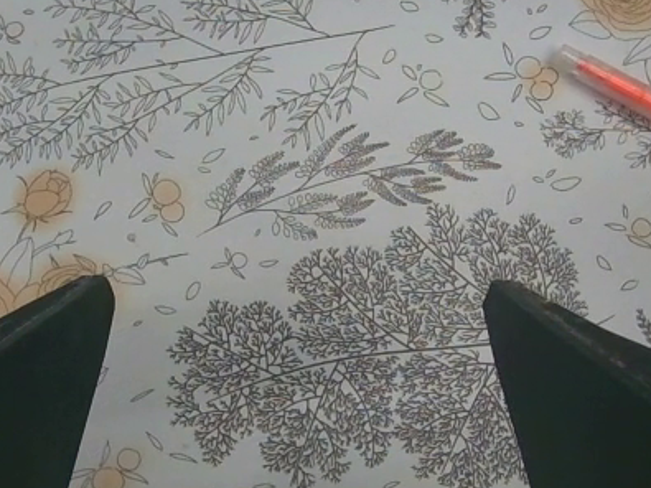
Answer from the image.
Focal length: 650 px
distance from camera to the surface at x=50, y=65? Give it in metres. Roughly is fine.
I'd estimate 0.24 m.
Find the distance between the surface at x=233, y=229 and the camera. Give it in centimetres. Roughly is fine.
Depth: 24 cm.
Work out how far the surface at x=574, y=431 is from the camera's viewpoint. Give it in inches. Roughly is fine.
Roughly 4 in from the viewpoint.
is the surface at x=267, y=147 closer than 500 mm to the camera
yes
